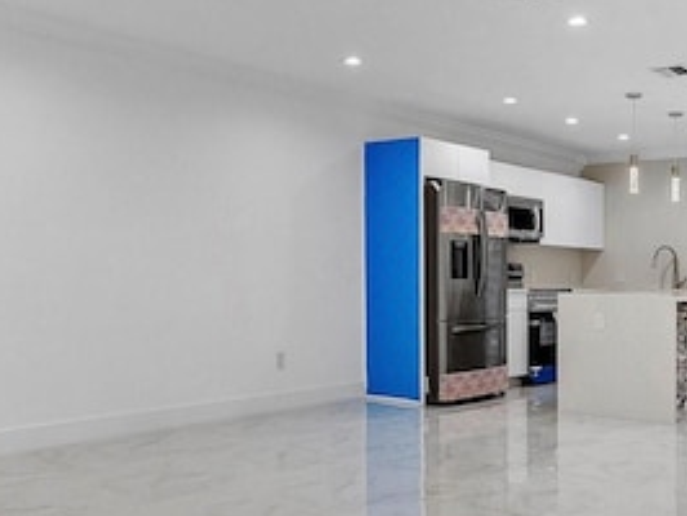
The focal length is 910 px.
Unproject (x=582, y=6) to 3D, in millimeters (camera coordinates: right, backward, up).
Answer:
(1336, -4969, 1397)

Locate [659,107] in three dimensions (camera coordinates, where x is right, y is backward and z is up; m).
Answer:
(2.74, -7.62, 1.31)

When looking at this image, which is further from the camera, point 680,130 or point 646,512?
point 680,130

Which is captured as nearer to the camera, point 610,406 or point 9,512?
point 9,512

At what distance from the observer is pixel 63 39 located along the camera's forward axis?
19.6ft

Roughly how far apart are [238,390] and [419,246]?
6.08 ft

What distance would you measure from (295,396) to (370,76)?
2.56m

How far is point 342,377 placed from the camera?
7.66 metres

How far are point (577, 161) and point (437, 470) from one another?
6.45 m

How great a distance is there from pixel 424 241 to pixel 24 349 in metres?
3.18

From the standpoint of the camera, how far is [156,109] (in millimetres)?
6487

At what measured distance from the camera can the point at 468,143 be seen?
8.92m

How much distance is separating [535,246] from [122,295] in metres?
5.29

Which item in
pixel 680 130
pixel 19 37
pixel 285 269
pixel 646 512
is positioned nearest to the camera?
pixel 646 512

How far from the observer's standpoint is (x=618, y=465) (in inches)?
192

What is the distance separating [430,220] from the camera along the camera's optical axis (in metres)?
7.48

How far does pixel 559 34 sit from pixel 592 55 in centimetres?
57

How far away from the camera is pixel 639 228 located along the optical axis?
10272mm

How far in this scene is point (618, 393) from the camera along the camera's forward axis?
6.69 metres

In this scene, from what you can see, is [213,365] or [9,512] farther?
[213,365]

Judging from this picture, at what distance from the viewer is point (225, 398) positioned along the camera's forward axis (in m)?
6.78

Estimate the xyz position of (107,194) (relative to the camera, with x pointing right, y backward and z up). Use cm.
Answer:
(-151, -618, 40)

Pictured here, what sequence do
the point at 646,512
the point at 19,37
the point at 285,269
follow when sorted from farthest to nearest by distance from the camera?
the point at 285,269, the point at 19,37, the point at 646,512
